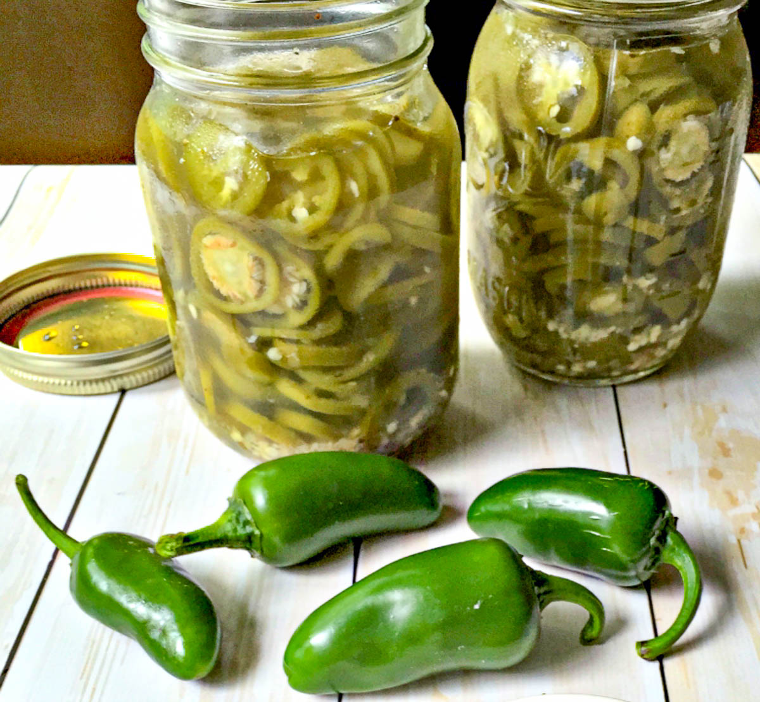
the whole raw jalapeno pepper at pixel (429,621) range from camera = 15 inches
true length of the whole raw jalapeno pepper at pixel (429,621) = 3 inches
the sliced jalapeno pepper ring at pixel (560,85) z distance from camera = 17 inches
distance from camera to the curved pepper stem at pixel (691,595) = 15 inches
grip width for the sliced jalapeno pepper ring at pixel (560,85) = 1 inch
